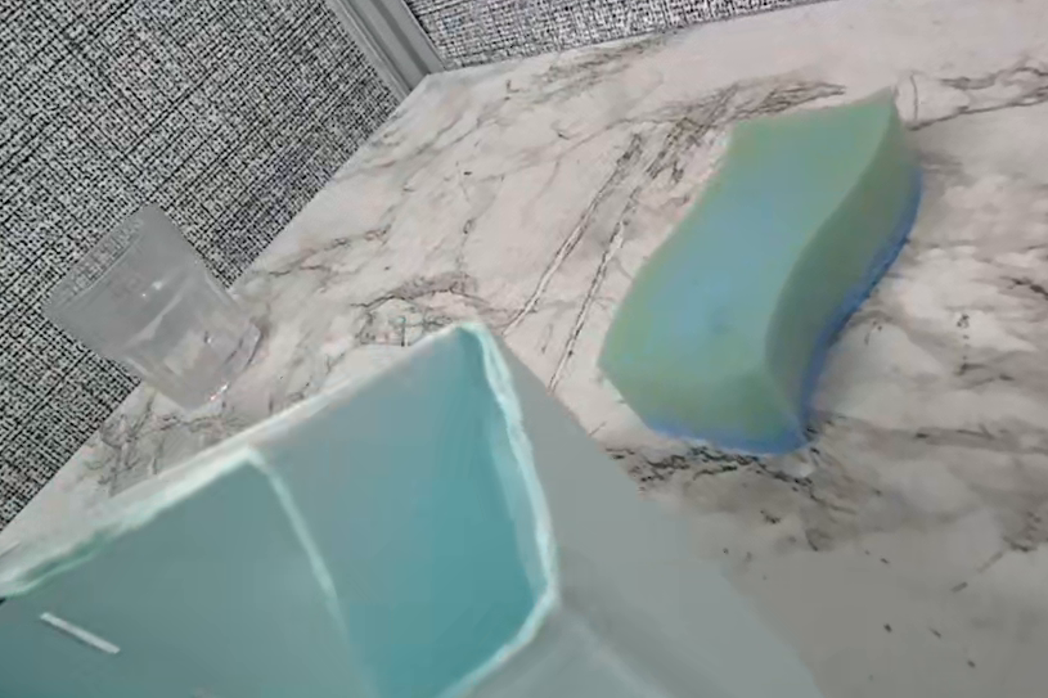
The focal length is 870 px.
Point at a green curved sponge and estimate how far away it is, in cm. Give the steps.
Pixel: (781, 248)
Endpoints: (680, 436), (847, 104)
Span in pixels = √((847 - 680)² + (436 - 104)²) = 372 px
True span ≈ 11.2 cm
Distance from the camera = focal length × true span / span in pixels = 870 × 11.2 / 372 = 26.2 cm
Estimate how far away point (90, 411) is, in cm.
66.0
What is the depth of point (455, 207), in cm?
49.0
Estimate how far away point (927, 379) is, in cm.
23.0
